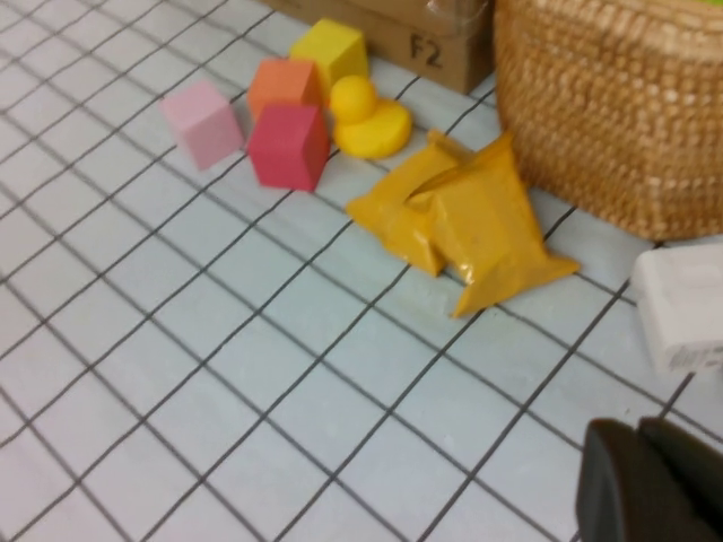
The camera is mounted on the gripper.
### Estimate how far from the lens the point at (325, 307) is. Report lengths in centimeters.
Approx. 37.0 centimeters

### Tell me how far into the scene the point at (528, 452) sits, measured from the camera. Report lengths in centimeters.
Approx. 30.7 centimeters

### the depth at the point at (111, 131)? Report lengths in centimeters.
Approx. 48.4 centimeters

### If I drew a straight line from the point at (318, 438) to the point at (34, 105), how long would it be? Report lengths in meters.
Approx. 0.357 meters

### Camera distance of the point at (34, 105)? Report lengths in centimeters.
Approx. 51.6 centimeters

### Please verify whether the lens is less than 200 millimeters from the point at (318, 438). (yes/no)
No

